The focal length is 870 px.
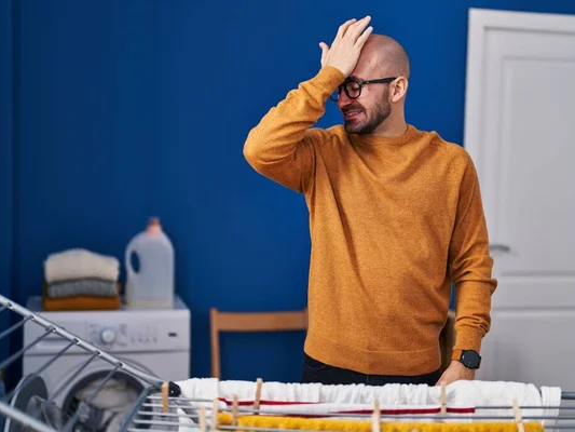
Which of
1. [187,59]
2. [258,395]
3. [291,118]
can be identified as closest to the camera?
[258,395]

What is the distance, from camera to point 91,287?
3.21 metres

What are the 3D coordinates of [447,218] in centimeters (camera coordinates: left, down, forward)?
(-37, 1, 201)

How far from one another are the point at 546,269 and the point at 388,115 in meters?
2.17

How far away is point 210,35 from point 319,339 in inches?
76.9

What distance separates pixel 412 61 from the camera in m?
3.77

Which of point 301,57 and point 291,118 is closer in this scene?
point 291,118

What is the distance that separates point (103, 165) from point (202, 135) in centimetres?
43

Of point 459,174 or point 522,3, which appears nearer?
point 459,174

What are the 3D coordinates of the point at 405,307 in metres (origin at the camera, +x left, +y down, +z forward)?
(-0.27, 0.21, 1.98)

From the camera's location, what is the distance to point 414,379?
79.1 inches

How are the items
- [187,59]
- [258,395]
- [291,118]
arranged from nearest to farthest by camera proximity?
[258,395] → [291,118] → [187,59]

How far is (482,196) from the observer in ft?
12.5

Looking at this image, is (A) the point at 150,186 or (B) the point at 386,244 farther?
(A) the point at 150,186

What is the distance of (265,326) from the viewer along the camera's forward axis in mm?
3670

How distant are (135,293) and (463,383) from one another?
202cm

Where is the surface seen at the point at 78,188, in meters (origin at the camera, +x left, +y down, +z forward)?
(0.86, -0.11, 3.54)

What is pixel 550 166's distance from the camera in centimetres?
391

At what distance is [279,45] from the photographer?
3.68 m

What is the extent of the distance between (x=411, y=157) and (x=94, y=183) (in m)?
1.89

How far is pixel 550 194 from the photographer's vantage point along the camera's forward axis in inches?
154

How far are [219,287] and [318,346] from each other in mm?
1732

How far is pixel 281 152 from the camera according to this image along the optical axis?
1900mm
